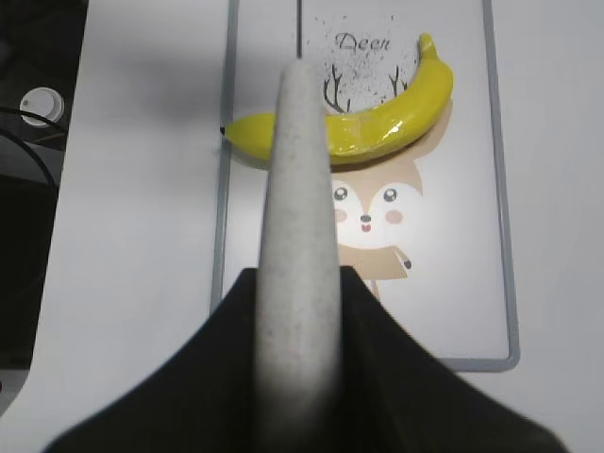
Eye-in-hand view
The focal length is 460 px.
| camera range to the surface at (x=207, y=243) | 35.0cm. |
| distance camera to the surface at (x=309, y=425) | 8.4cm. |
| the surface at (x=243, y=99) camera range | 37.3cm. |
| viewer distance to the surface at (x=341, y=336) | 9.4cm. |
